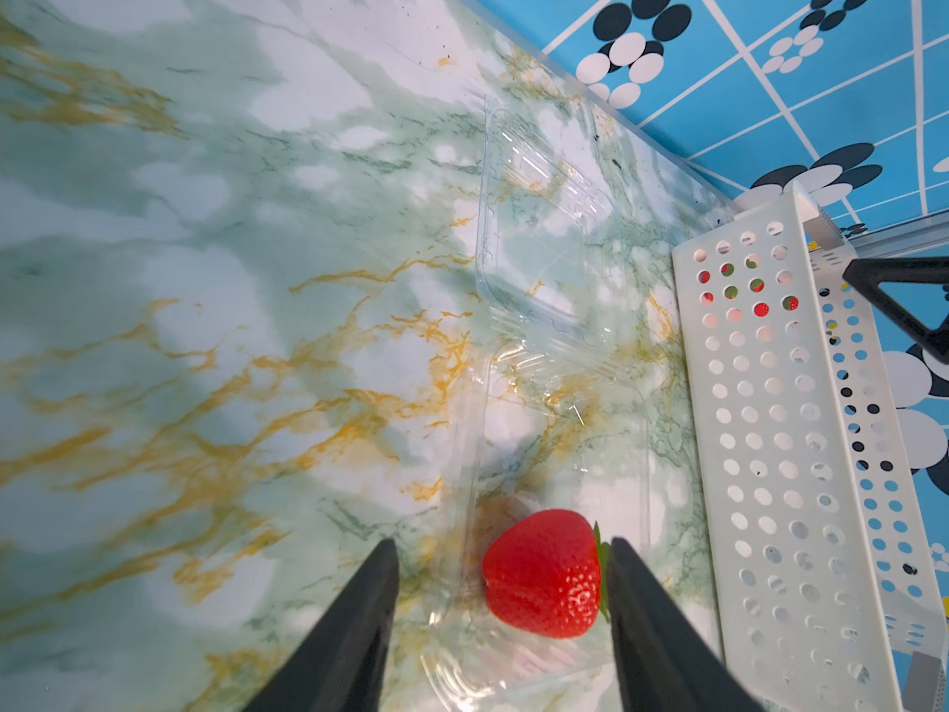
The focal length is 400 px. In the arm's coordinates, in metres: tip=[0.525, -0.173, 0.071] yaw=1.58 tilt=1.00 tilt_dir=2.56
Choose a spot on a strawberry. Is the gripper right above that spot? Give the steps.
Strawberry: pixel (541, 562)
Going straight down, the gripper lands at: (394, 535)
Gap right in the image ≈ 0.042 m
Gap up in the image ≈ -0.008 m
Image right, in the arm's axes = (cos(yaw), sin(yaw)) = (cos(1.58), sin(1.58)) = (-0.009, 1.000)
Image up, in the arm's axes = (-sin(yaw), cos(yaw)) = (-1.000, -0.009)
Move = gap right × image right + gap up × image up = 0.042 × (-0.009, 1.000) + (-0.008) × (-1.000, -0.009) = (0.008, 0.042) m
New position = tip + move = (0.525, -0.173) + (0.008, 0.042) = (0.533, -0.131) m
Length of the move = √(0.008² + 0.042²) = 0.043 m
Lined up (within 0.02 m)? 0.043 ≥ 0.02, so no
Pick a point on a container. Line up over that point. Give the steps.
Container: pixel (549, 416)
Going straight down, the gripper lands at: (394, 535)
Gap right in the image ≈ 0.075 m
Gap up in the image ≈ 0.042 m
Image right, in the arm's axes = (cos(yaw), sin(yaw)) = (cos(1.58), sin(1.58)) = (-0.009, 1.000)
Image up, in the arm's axes = (-sin(yaw), cos(yaw)) = (-1.000, -0.009)
Move = gap right × image right + gap up × image up = 0.075 × (-0.009, 1.000) + 0.042 × (-1.000, -0.009) = (-0.043, 0.075) m
New position = tip + move = (0.525, -0.173) + (-0.043, 0.075) = (0.482, -0.098) m
Length of the move = √((-0.043)² + 0.075²) = 0.086 m
Lined up before moving (within 0.02 m)? 0.086 ≥ 0.02, so no
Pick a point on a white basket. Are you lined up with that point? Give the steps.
White basket: pixel (798, 601)
Going straight down, the gripper lands at: (394, 535)
Gap right in the image ≈ 0.219 m
Gap up in the image ≈ -0.046 m
Image right, in the arm's axes = (cos(yaw), sin(yaw)) = (cos(1.58), sin(1.58)) = (-0.009, 1.000)
Image up, in the arm's axes = (-sin(yaw), cos(yaw)) = (-1.000, -0.009)
Move = gap right × image right + gap up × image up = 0.219 × (-0.009, 1.000) + (-0.046) × (-1.000, -0.009) = (0.044, 0.219) m
New position = tip + move = (0.525, -0.173) + (0.044, 0.219) = (0.569, 0.046) m
Length of the move = √(0.044² + 0.219²) = 0.223 m
Lined up (within 0.02 m)? 0.223 ≥ 0.02, so no
